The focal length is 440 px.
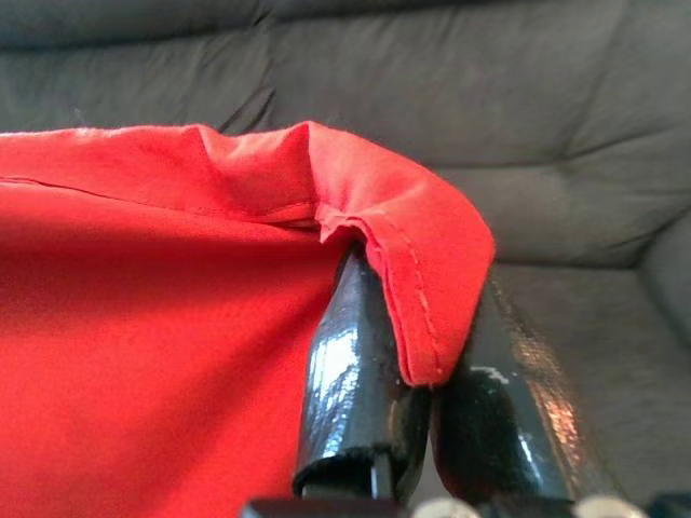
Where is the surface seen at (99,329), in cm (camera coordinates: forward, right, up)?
(10.2, -5.8, -1.8)

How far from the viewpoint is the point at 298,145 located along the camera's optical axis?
0.092 metres

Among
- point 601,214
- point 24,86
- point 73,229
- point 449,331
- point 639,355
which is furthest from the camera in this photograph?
point 24,86

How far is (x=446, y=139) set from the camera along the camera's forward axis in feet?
1.753

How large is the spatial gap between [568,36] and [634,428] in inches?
15.93

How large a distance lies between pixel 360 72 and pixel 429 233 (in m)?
0.531

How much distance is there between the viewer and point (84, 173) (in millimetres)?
102

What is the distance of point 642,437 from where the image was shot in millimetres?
346

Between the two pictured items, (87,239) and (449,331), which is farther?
(87,239)

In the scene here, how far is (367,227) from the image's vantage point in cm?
6.2

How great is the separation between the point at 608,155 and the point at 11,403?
573 mm

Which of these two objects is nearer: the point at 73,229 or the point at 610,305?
the point at 73,229

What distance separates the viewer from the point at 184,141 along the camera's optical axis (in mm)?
100

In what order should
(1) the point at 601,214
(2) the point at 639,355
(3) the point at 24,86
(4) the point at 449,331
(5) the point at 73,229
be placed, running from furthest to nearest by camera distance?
(3) the point at 24,86 → (1) the point at 601,214 → (2) the point at 639,355 → (5) the point at 73,229 → (4) the point at 449,331

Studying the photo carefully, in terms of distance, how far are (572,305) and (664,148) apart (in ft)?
0.666

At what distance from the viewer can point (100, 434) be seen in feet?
0.320

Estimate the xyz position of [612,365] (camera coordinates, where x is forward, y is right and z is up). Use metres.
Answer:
(0.408, 0.248, -0.103)

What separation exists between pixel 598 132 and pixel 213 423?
0.542 metres

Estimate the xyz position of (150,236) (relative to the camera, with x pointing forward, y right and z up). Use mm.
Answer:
(98, -44, 4)

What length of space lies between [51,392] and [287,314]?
5.8 cm

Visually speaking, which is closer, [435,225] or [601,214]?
[435,225]

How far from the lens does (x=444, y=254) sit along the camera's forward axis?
6.0 cm

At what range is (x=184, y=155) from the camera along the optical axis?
101 millimetres
